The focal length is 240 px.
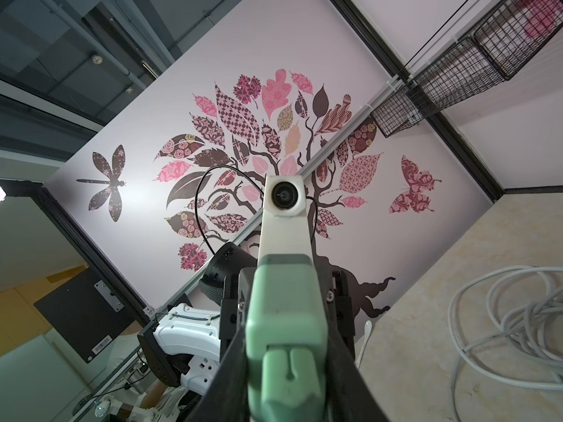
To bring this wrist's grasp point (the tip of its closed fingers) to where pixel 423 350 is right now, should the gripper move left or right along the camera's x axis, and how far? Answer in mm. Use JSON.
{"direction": "right", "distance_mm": 300}

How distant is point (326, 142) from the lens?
0.727 meters

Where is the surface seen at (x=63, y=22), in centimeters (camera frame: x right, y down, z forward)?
(-161.4, -131.3, 173.0)

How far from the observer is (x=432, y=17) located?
53.6cm

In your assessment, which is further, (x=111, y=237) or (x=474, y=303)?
(x=111, y=237)

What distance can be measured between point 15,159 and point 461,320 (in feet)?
10.088

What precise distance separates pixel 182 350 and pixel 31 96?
2265 mm

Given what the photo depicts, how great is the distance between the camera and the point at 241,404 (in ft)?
0.232

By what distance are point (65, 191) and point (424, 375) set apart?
3.338 ft

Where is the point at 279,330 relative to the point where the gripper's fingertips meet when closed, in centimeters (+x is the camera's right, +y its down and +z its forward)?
(-0.2, -1.3, -2.3)

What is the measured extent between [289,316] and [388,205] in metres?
0.748

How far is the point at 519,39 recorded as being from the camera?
421 mm

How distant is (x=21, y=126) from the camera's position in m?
2.233

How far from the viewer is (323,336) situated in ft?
0.241

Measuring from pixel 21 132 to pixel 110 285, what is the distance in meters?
2.594

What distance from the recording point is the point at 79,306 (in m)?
0.773

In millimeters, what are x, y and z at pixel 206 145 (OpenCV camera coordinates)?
(-229, -188, 719)

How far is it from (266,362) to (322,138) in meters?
0.716

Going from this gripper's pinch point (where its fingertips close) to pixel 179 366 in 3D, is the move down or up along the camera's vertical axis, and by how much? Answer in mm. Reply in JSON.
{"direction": "down", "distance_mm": 201}

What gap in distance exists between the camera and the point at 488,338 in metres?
0.408

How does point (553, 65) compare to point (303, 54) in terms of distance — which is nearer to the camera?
point (553, 65)

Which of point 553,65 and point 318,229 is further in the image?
point 318,229

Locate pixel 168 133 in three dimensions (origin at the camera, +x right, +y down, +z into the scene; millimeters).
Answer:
(-341, -222, 715)

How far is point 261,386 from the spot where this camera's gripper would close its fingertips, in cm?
2.5

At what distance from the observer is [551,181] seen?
0.579m
